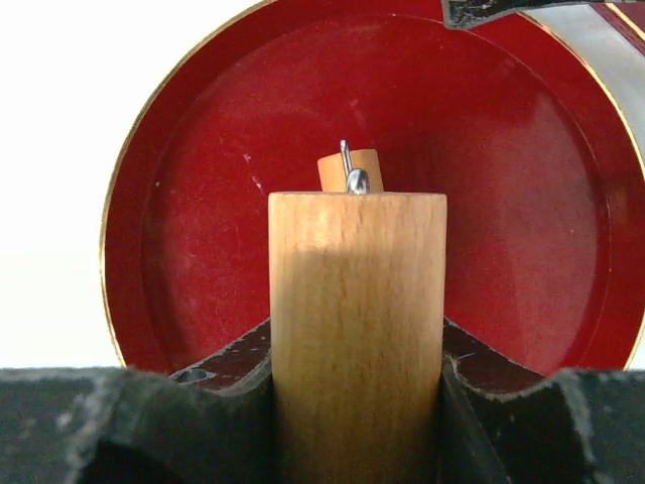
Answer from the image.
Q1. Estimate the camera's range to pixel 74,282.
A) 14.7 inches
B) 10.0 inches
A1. B)

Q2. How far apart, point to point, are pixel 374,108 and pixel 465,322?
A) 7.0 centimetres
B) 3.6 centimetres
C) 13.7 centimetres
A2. C)

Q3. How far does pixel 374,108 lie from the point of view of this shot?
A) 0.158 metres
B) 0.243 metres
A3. B)

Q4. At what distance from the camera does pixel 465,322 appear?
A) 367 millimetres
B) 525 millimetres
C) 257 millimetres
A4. C)

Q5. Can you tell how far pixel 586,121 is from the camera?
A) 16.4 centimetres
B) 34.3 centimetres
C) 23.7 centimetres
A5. C)

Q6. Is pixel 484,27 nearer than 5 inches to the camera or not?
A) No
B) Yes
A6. A)

